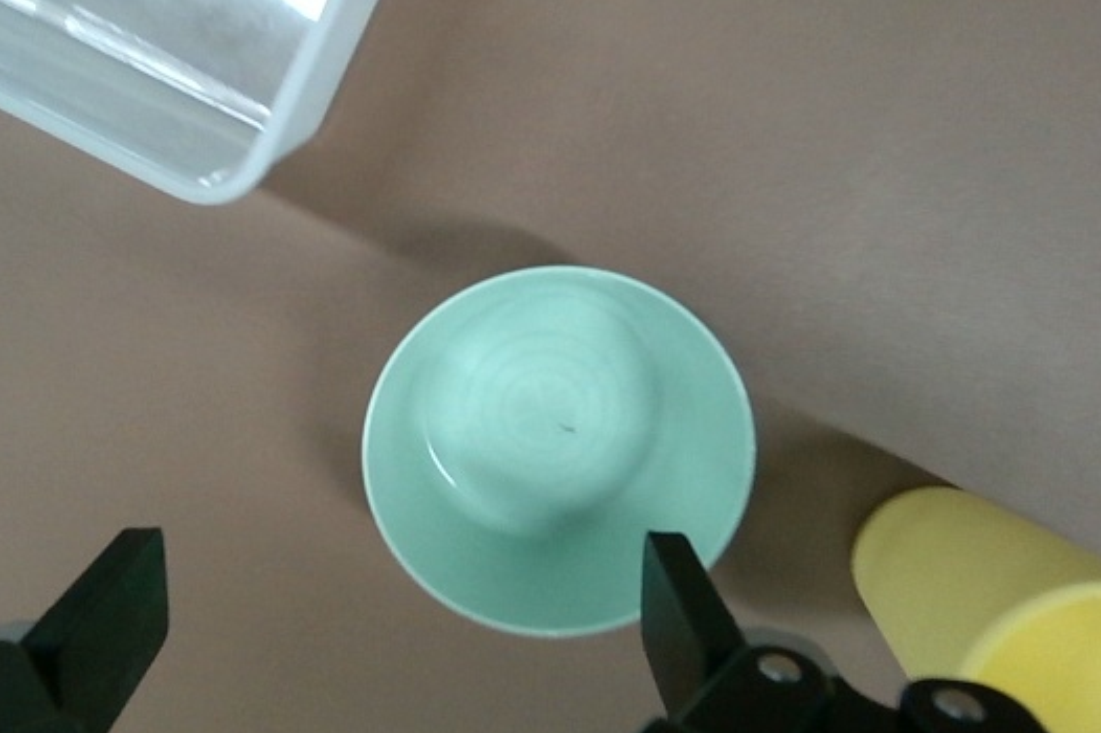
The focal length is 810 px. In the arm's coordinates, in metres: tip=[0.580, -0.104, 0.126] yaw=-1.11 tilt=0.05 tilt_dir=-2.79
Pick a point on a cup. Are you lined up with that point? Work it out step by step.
Cup: pixel (1003, 602)
Where the gripper would land: (427, 402)
Offset right in the image ≈ 0.163 m
Offset up in the image ≈ -0.042 m
Image right, in the arm's axes = (cos(yaw), sin(yaw)) = (cos(-1.11), sin(-1.11)) = (0.445, -0.896)
Image up, in the arm's axes = (-sin(yaw), cos(yaw)) = (0.896, 0.445)
Move = offset right × image right + offset up × image up = 0.163 × (0.445, -0.896) + (-0.042) × (0.896, 0.445) = (0.035, -0.165) m
Target = tip + move = (0.580, -0.104) + (0.035, -0.165) = (0.615, -0.269) m
Distance to move = √(0.035² + (-0.165)²) = 0.169 m
Lined up (within 0.02 m)? 0.169 ≥ 0.02, so no
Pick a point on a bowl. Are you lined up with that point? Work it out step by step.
Bowl: pixel (557, 440)
Where the gripper would land: (427, 402)
Offset right in the image ≈ 0.046 m
Offset up in the image ≈ -0.016 m
Image right, in the arm's axes = (cos(yaw), sin(yaw)) = (cos(-1.11), sin(-1.11)) = (0.445, -0.896)
Image up, in the arm's axes = (-sin(yaw), cos(yaw)) = (0.896, 0.445)
Move = offset right × image right + offset up × image up = 0.046 × (0.445, -0.896) + (-0.016) × (0.896, 0.445) = (0.006, -0.048) m
Target = tip + move = (0.580, -0.104) + (0.006, -0.048) = (0.586, -0.152) m
Distance to move = √(0.006² + (-0.048)²) = 0.048 m
Lined up (within 0.02 m)? 0.048 ≥ 0.02, so no
